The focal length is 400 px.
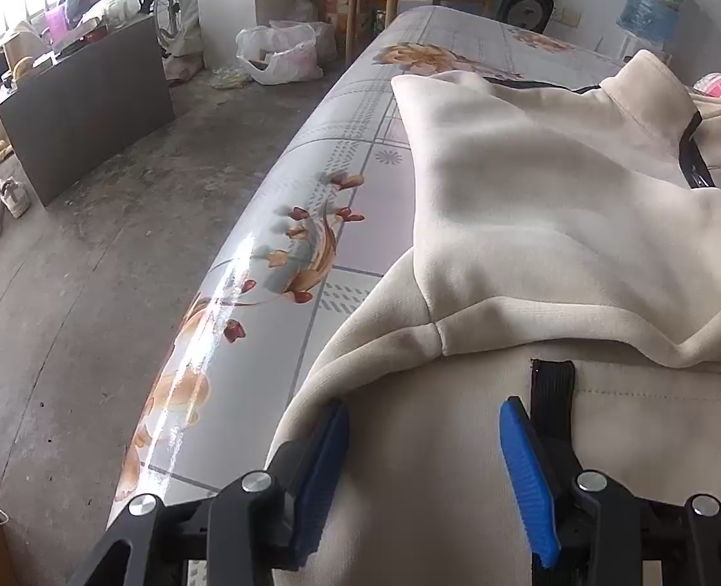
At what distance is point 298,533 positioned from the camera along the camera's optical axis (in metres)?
0.068

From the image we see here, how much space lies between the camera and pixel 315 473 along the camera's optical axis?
0.086m

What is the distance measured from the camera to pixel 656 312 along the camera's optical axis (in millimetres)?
139

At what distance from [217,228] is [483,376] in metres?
0.855

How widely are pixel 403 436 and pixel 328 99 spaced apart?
258 mm

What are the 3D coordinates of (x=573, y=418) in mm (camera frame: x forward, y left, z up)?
(122, -75, -45)

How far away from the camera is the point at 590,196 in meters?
0.187

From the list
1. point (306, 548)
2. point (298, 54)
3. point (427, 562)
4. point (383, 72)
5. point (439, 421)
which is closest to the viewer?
point (306, 548)

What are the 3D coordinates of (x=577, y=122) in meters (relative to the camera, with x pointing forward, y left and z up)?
(0.254, -0.163, 0.136)

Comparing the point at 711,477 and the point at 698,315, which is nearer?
the point at 711,477

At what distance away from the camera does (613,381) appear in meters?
0.129

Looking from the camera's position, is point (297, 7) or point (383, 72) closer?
point (383, 72)

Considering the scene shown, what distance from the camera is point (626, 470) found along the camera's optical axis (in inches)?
4.25

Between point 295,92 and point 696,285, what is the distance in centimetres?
138.9

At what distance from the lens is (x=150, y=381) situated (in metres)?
0.656

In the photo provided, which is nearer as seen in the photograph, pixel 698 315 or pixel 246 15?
pixel 698 315

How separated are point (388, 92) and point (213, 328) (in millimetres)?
217

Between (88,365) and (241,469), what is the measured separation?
0.768 metres

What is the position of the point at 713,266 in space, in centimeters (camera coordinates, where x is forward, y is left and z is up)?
(15.9, -19.8, 1.8)

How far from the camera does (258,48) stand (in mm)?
1220

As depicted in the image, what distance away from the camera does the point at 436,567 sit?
0.311 feet

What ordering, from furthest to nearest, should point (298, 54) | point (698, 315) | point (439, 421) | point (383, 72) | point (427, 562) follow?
1. point (298, 54)
2. point (383, 72)
3. point (698, 315)
4. point (439, 421)
5. point (427, 562)

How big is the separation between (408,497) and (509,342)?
67 mm
